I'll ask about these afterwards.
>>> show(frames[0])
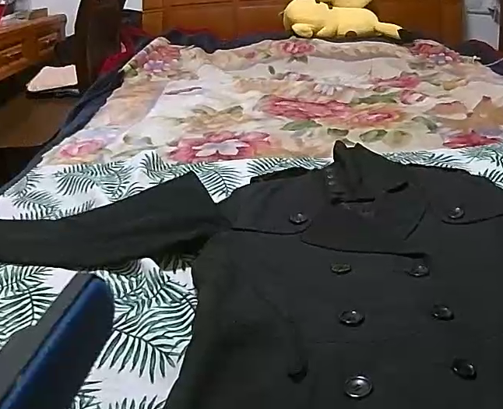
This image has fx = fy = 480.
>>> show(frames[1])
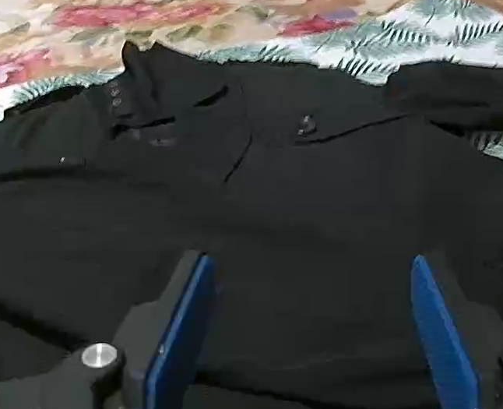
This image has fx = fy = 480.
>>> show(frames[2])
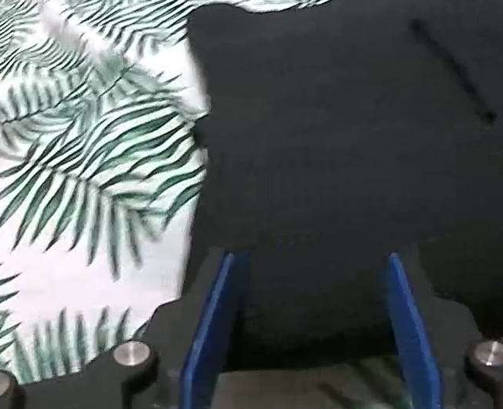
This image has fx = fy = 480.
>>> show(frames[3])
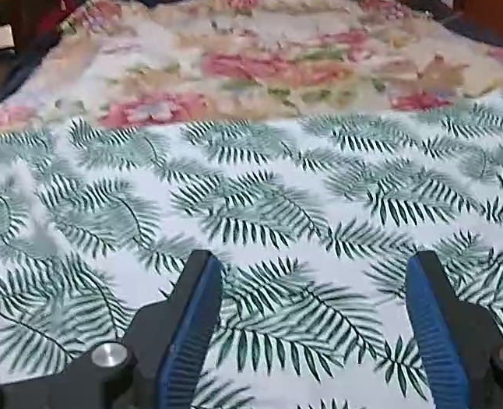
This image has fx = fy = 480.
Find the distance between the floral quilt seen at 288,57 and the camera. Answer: 48.1 in.
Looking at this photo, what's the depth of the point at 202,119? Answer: 34.0 in.
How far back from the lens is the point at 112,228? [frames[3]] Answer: 22.4 in.
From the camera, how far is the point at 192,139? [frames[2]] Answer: 9.8 in.
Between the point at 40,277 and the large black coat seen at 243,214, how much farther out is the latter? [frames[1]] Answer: 2.8 in.
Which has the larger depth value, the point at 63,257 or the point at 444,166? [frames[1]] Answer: The point at 444,166.
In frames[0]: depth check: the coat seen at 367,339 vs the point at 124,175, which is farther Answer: The point at 124,175.
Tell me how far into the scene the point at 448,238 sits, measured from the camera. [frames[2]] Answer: 6.4 in.
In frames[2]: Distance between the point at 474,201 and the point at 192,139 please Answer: 5.7 in.
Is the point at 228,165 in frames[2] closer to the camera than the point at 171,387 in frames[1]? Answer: No.
